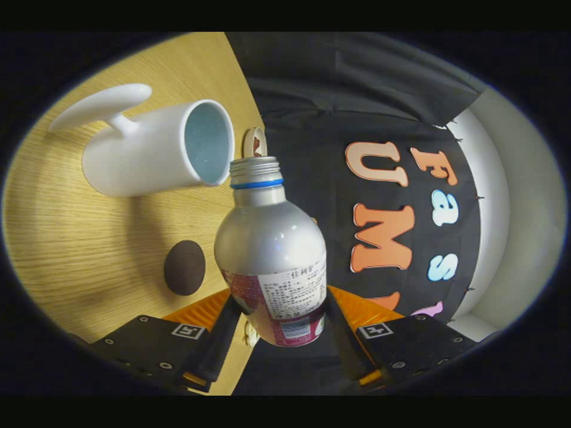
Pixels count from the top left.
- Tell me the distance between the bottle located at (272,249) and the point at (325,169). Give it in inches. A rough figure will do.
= 33
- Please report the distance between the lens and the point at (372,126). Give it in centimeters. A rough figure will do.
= 83
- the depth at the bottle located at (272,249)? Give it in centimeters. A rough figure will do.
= 9
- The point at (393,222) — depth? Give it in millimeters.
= 785
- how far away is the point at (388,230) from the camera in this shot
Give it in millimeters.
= 784
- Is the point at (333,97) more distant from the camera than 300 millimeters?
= Yes
